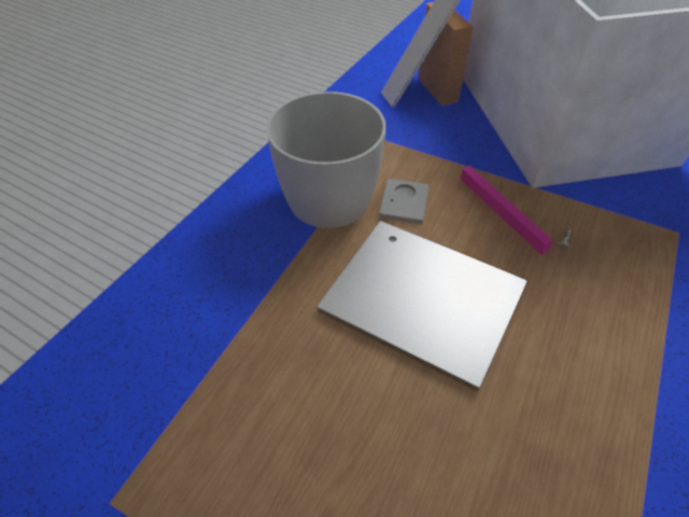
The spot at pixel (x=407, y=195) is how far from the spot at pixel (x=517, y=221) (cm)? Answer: 14.5
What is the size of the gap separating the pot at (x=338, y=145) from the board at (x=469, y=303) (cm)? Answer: 2.6
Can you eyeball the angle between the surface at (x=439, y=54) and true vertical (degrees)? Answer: 0
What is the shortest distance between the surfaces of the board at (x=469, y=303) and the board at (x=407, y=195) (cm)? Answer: 1.5
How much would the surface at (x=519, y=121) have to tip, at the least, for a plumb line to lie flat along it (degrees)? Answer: 0
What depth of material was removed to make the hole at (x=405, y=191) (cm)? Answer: 0.6
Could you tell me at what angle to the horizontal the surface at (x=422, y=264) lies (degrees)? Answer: 0
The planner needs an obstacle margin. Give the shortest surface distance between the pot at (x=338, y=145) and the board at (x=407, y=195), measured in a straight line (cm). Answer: 1.5
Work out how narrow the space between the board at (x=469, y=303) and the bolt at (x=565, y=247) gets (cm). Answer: 7.8
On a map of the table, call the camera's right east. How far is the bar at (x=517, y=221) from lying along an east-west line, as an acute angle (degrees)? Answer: 60
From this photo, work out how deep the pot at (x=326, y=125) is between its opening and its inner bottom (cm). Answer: 11.6
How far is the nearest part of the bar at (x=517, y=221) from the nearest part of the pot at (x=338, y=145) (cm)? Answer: 12.5
